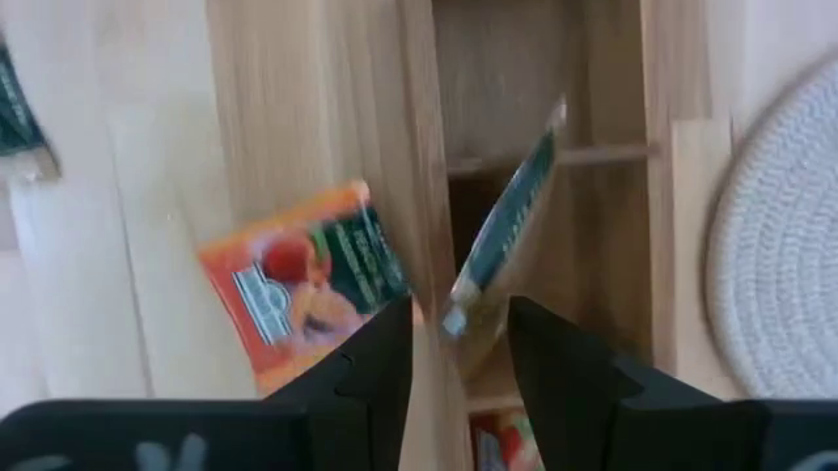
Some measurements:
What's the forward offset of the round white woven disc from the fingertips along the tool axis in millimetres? 67
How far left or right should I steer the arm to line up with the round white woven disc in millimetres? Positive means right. +139
